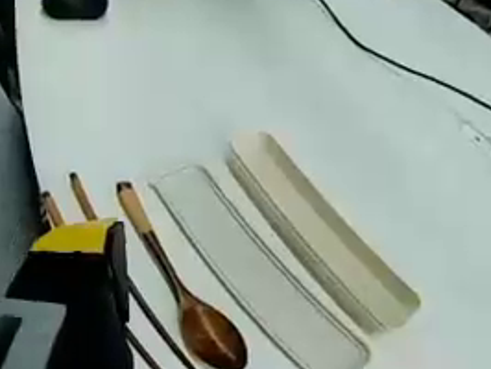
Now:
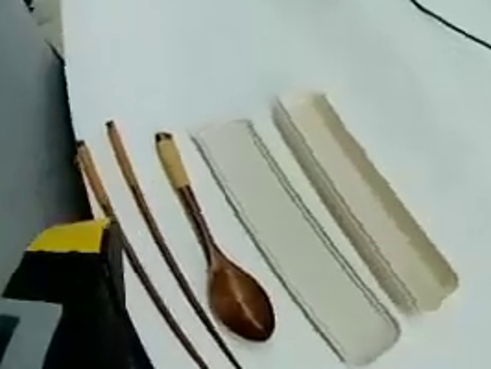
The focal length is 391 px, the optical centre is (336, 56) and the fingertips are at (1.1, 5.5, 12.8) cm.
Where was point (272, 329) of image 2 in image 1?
[245, 359]
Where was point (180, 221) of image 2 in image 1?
[146, 264]
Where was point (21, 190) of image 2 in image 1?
out of view
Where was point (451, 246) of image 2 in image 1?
[409, 271]
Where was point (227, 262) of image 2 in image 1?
[196, 301]
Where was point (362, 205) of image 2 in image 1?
[319, 238]
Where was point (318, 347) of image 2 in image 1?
out of view
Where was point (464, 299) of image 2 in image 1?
[428, 318]
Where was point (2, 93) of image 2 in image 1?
out of view
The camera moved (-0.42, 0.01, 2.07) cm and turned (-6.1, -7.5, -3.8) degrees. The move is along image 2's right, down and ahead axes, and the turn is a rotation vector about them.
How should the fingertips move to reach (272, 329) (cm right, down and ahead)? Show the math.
Match in image 1: (245, 359)
Lens distortion: too large to triangulate
Depth ≈ 21.1 cm
Right of the camera ≈ -4.3 cm
Down from the camera ≈ 18.2 cm
From the fingertips = (right, down, depth) - fingertips = (-4.3, 18.2, 21.1) - (1.1, 5.5, 12.8) = (-5.4, 12.7, 8.3) cm
Would the fingertips close on that exact spot? no
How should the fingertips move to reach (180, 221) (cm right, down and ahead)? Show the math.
Match in image 1: (146, 264)
Lens distortion: too large to triangulate
Depth ≈ 26.0 cm
Right of the camera ≈ -11.8 cm
Down from the camera ≈ 12.5 cm
From the fingertips = (right, down, depth) - fingertips = (-11.8, 12.5, 26.0) - (1.1, 5.5, 12.8) = (-12.9, 7.0, 13.2) cm
Would the fingertips close on that exact spot? no
